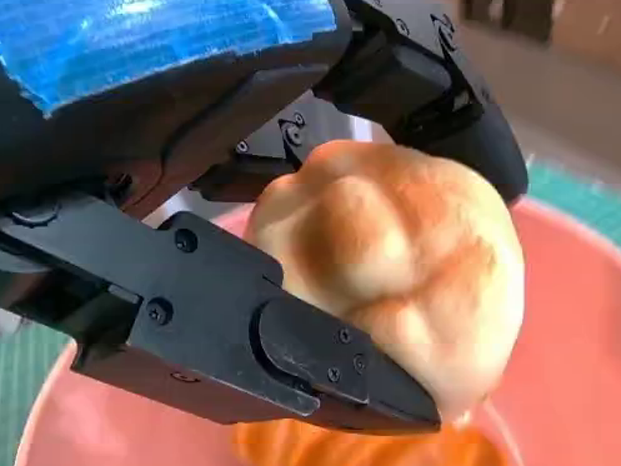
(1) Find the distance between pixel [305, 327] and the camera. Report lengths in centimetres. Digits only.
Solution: 8.2
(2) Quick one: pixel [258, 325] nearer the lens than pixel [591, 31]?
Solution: Yes
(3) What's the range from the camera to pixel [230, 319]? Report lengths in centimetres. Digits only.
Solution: 7.4
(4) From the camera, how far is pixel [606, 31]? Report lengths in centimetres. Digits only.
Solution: 194.3
